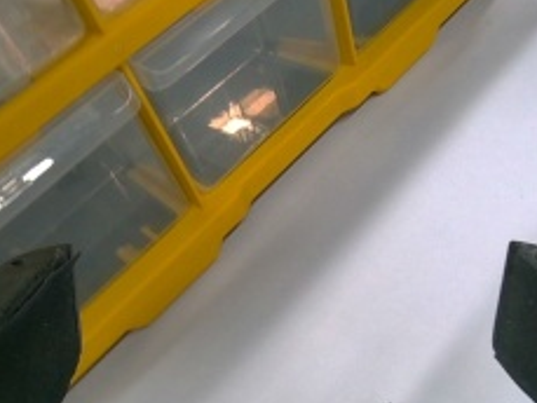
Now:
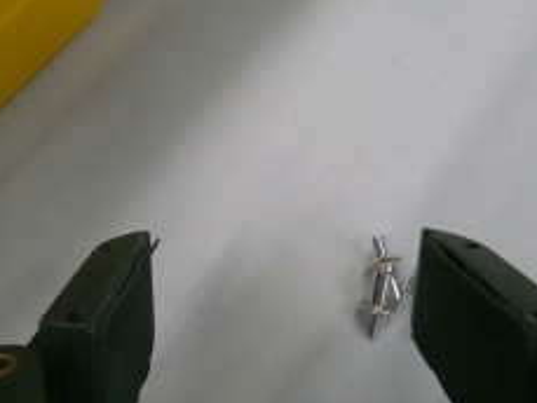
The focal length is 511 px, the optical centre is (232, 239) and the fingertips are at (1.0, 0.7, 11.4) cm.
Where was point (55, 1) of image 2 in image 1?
[191, 253]
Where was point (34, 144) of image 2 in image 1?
[171, 341]
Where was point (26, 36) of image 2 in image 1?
[174, 274]
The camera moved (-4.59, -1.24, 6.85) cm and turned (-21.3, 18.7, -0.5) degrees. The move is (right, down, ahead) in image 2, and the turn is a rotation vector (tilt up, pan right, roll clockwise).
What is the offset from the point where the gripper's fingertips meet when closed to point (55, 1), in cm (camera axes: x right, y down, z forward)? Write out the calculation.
Match in image 1: (191, 253)
Lens distortion: small
Corrected for the turn = (191, 253) rotated by (21.3, -18.7, 0.5) degrees = (2, 45)
Parallax in x = 2 - 55 = -53 px
Pixels from centre = 2 - 232 = -230 px
Depth = (focal length × move right - pixels from centre × move ahead) / parallax = (511 × (-4.59) - (-230) × 6.85) / (-53) = (-2345.49 - (-1575.5)) / (-53) = -769.99 / (-53) = 14.5 cm
Right of the camera = (x - centre x) × depth / focal length = (55 - 232) × 14.5 / 511 = -5.0 cm
Down from the camera = (y - centre y) × depth / focal length = (1 - 239) × 14.5 / 511 = -6.8 cm
From the fingertips = (right, down, depth) - fingertips = (-5.0, -6.8, 14.5) - (1.0, 0.7, 11.4) = (-6.0, -7.5, 3.1) cm
Is that point where the fingertips would close? no
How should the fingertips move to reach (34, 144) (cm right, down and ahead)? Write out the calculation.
Match in image 1: (171, 341)
Lens distortion: small
Corrected for the turn = (171, 341) rotated by (21.3, -18.7, 0.5) degrees = (-13, 146)
Parallax in x = -13 - 34 = -47 px
Pixels from centre = -13 - 232 = -245 px
Depth = (focal length × move right - pixels from centre × move ahead) / parallax = (511 × (-4.59) - (-245) × 6.85) / (-47) = (-2345.49 - (-1678.25)) / (-47) = -667.24 / (-47) = 14.2 cm
Right of the camera = (x - centre x) × depth / focal length = (34 - 232) × 14.2 / 511 = -5.5 cm
Down from the camera = (y - centre y) × depth / focal length = (144 - 239) × 14.2 / 511 = -2.6 cm
From the fingertips = (right, down, depth) - fingertips = (-5.5, -2.6, 14.2) - (1.0, 0.7, 11.4) = (-6.5, -3.3, 2.8) cm
Is that point where the fingertips would close? no
